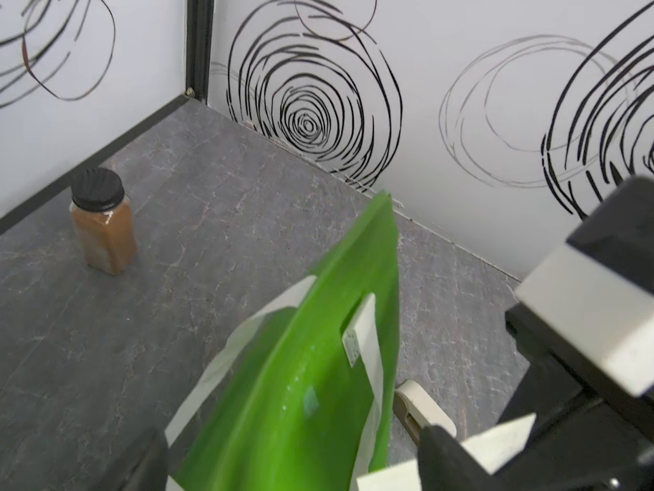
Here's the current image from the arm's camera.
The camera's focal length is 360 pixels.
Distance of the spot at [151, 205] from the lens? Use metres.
0.437 metres.
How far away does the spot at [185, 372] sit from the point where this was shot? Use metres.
0.341 metres.
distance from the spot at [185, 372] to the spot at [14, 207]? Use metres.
0.289 metres.
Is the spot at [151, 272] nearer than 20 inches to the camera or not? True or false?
True.
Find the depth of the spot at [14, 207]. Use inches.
15.4 inches.
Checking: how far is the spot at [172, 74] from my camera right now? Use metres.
0.557 metres.
